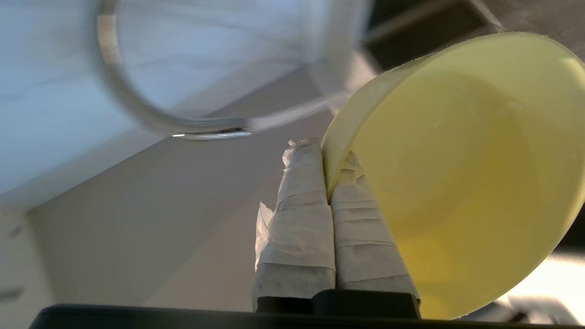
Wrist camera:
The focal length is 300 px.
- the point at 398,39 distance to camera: 52.1 cm.
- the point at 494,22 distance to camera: 50.7 cm.
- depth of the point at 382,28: 52.4 cm.
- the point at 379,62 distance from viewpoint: 51.5 cm.
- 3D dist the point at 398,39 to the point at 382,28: 3.5 cm.
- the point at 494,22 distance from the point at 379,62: 21.1 cm.
